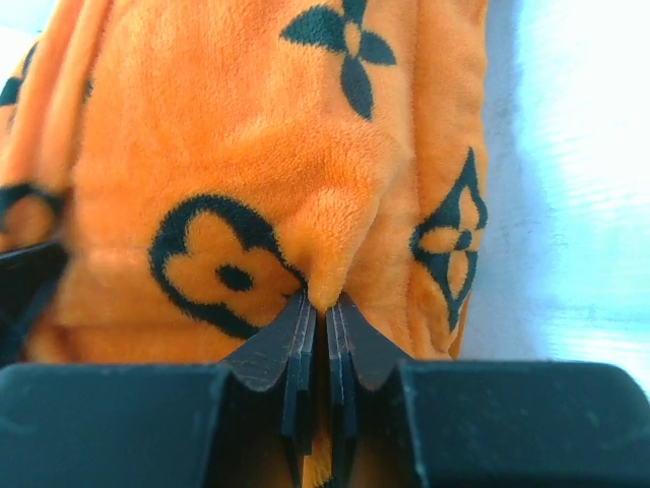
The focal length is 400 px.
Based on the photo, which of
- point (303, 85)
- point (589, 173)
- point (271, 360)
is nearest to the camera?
point (271, 360)

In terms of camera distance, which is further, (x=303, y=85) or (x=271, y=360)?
(x=303, y=85)

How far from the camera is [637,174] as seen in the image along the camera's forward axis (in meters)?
0.16

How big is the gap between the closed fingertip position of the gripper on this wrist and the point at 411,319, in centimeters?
4.0

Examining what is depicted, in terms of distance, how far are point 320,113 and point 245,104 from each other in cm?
2.7

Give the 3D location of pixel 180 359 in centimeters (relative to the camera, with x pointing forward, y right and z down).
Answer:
(16.1, -5.8, 4.7)

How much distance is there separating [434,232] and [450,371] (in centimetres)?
12.8

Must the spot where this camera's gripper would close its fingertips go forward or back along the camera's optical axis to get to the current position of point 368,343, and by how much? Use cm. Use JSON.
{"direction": "back", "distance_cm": 5.9}

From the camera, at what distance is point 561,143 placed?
7.17 inches

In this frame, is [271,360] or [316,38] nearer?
[271,360]

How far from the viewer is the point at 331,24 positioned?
0.433 ft

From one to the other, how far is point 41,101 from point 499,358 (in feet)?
0.79

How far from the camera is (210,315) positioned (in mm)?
154

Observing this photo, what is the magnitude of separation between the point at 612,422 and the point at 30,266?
0.621 ft

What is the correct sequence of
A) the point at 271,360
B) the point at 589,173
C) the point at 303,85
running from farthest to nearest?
1. the point at 589,173
2. the point at 303,85
3. the point at 271,360

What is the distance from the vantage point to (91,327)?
0.555 feet

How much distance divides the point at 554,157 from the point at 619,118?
28 mm

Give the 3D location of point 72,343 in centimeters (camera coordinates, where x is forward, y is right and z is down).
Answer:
(17.2, -10.9, 4.4)

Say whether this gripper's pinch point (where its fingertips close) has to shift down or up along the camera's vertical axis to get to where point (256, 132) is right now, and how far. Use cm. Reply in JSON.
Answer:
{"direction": "up", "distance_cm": 5.5}

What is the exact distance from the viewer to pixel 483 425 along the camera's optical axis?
0.03 m

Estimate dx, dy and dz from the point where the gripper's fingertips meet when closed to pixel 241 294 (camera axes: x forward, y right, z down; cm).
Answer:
(-0.1, -2.7, 0.0)

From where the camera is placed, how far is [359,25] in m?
0.14

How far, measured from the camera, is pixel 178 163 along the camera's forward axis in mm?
143

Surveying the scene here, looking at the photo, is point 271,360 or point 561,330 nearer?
point 271,360

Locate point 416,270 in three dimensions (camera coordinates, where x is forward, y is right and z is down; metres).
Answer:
(0.155, 0.036, 0.011)

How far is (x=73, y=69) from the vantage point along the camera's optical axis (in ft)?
0.50

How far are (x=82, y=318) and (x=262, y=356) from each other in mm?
122
